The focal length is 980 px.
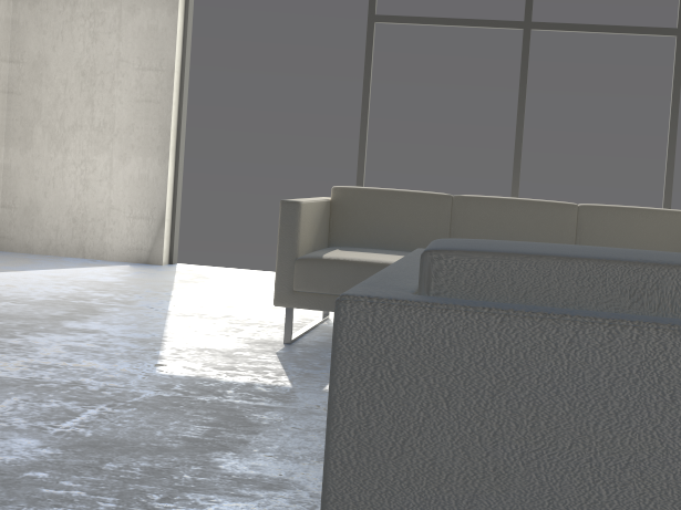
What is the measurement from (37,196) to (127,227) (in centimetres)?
69

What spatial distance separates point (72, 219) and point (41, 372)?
363cm

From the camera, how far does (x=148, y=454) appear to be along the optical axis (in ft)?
8.11

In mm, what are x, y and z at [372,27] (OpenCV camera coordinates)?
(213, -1510, 6431)

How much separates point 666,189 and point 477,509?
543cm

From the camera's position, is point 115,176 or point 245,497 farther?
point 115,176

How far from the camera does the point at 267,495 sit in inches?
87.6

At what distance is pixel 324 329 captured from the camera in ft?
14.8

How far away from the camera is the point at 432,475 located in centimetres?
112

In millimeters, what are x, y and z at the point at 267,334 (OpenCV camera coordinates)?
(-313, 342, 4268)

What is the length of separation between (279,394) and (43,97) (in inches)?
168

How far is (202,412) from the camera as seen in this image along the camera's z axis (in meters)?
2.91

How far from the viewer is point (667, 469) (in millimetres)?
1068

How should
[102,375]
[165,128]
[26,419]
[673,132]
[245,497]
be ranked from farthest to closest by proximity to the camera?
[165,128]
[673,132]
[102,375]
[26,419]
[245,497]

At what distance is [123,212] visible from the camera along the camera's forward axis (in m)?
6.69

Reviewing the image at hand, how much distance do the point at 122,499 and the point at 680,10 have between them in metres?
5.13

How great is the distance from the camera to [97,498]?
2.14 m

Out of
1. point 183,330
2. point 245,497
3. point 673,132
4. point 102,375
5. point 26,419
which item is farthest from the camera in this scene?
point 673,132

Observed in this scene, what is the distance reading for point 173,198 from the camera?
22.1 feet

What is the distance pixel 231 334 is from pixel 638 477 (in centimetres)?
323

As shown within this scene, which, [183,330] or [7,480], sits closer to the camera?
[7,480]

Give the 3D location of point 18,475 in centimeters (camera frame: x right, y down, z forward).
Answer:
(-72, 49, 226)

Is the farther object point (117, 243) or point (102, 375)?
point (117, 243)
